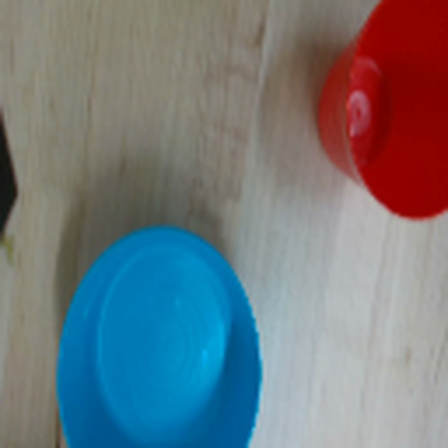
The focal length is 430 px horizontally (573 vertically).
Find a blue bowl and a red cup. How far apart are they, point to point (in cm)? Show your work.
Blue bowl: pixel (162, 344), depth ≈ 28.8 cm
Red cup: pixel (393, 127), depth ≈ 28.3 cm
Offset in the image plane ≈ 18.5 cm
Depth offset = 28.8 - 28.3 = 0.5 cm
Distance = sqrt(offset in the image plane^2 + depth offset^2) = sqrt(18.5^2 + 0.5^2) = 18.5 cm
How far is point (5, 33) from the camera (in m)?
0.270
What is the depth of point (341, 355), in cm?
29.9
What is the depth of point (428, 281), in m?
0.298
